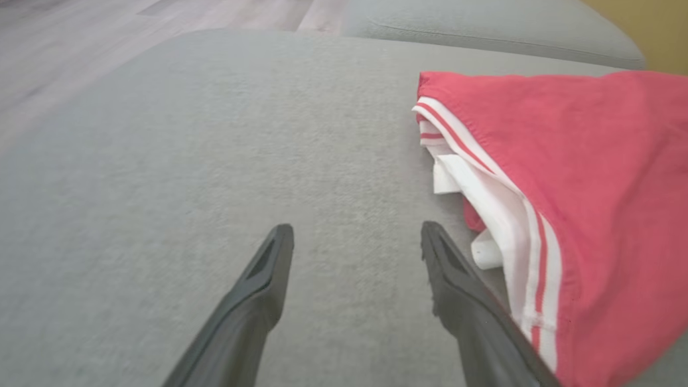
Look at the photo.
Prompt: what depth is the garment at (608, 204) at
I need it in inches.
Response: 5.7

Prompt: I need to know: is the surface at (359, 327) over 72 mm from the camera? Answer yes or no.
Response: yes

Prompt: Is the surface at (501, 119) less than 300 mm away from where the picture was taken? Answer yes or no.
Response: yes

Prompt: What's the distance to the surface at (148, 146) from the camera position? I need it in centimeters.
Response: 21.8

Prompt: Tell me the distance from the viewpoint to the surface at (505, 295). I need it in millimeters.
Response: 144

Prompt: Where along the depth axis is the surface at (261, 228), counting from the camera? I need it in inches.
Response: 6.8

